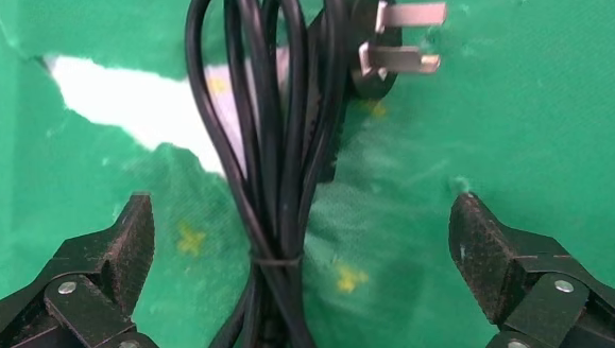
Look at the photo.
- measured depth of the tied coil at pixel (277,243): 16.1 centimeters.
- the tied coil at pixel (277,243) / the point at (11,80) distance: 14.4 centimeters.
- depth reading for the point at (11,80): 19.8 centimeters.
- the point at (570,242) ↔ the point at (218,205) distance: 13.5 centimeters.
- nearer to lens (the point at (304,140) / the point at (218,205)): The point at (304,140).
- the point at (570,242) distance from viewpoint: 17.5 centimeters.
- depth of the point at (156,126): 19.1 centimeters.
- depth to the point at (581,139): 17.2 centimeters.
